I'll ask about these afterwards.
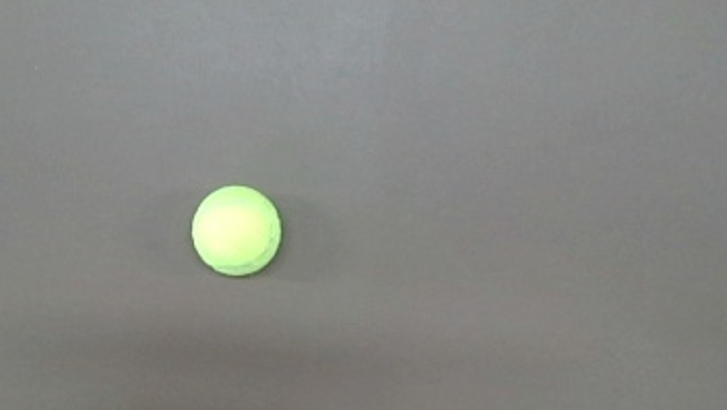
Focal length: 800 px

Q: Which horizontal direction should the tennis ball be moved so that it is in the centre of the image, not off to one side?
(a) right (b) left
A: a
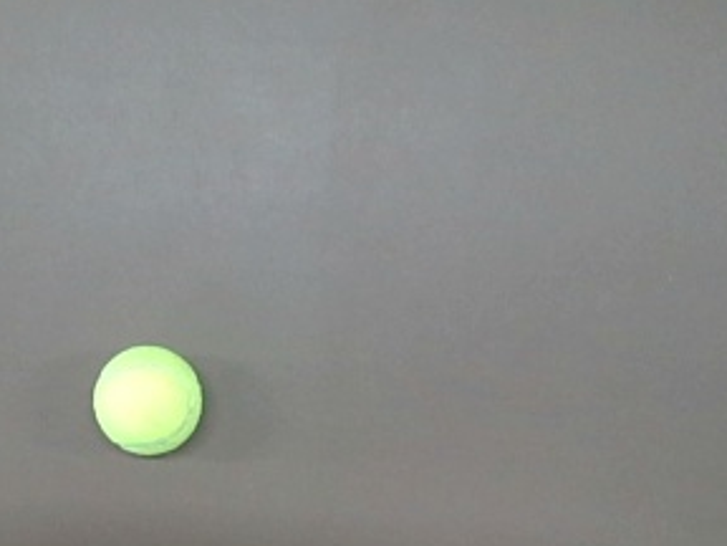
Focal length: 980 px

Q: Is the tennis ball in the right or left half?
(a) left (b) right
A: a
